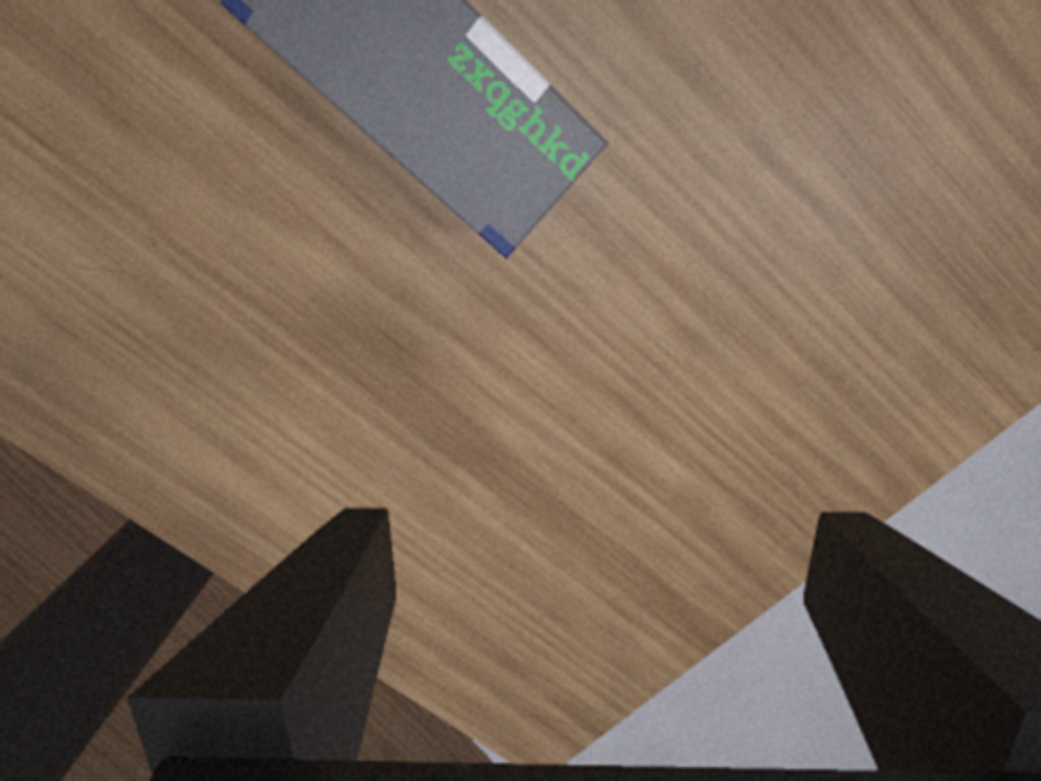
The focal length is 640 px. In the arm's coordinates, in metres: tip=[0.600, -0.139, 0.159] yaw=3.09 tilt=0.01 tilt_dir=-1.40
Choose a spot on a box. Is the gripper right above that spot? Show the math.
Box: pixel (438, 102)
Where the gripper would land: (566, 321)
Offset right in the picture ≈ -0.035 m
Offset up in the picture ≈ 0.070 m
Picture right, in the arm's axes = (cos(yaw), sin(yaw)) = (cos(3.09), sin(3.09)) = (-0.999, 0.052)
Picture up, in the arm's axes = (-sin(yaw), cos(yaw)) = (-0.052, -0.999)
Move = offset right * picture right + offset up * picture up = -0.035 * (-0.999, 0.052) + 0.070 * (-0.052, -0.999) = (0.031, -0.072) m
Target = tip + move = (0.600, -0.139) + (0.031, -0.072) = (0.631, -0.211) m
Distance to move = sqrt(0.031^2 + (-0.072)^2) = 0.078 m
Lined up (within 0.02 m)? 0.078 >= 0.02, so no
